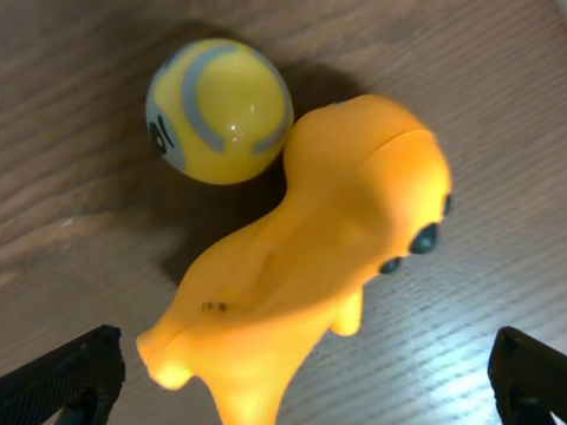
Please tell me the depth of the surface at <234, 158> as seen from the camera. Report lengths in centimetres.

14.2 centimetres

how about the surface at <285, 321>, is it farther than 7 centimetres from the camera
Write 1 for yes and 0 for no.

1

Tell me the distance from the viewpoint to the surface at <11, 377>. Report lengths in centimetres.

7.0 centimetres

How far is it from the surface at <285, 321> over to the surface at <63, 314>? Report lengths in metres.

0.137 metres

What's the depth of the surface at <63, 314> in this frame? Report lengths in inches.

8.0 inches

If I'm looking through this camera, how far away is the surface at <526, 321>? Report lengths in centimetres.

18.5 centimetres

